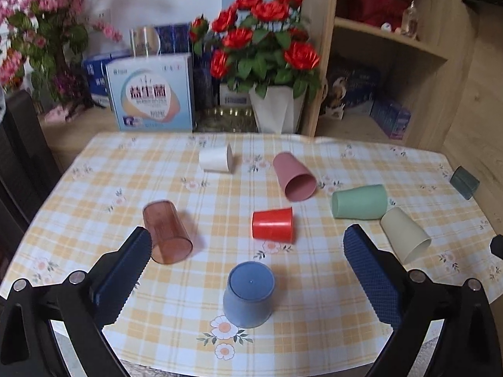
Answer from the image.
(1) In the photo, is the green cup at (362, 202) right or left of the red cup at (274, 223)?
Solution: right
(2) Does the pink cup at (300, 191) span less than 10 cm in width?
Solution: yes
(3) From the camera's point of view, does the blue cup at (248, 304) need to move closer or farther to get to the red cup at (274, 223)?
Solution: farther
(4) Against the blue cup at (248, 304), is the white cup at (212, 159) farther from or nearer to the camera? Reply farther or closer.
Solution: farther
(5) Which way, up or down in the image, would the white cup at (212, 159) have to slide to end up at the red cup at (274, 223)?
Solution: down
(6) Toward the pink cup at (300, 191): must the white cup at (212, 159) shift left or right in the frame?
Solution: right
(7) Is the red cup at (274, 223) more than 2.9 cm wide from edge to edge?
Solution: yes
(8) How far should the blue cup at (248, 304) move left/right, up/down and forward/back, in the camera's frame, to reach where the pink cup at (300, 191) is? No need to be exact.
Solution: right 12 cm; up 9 cm; forward 28 cm
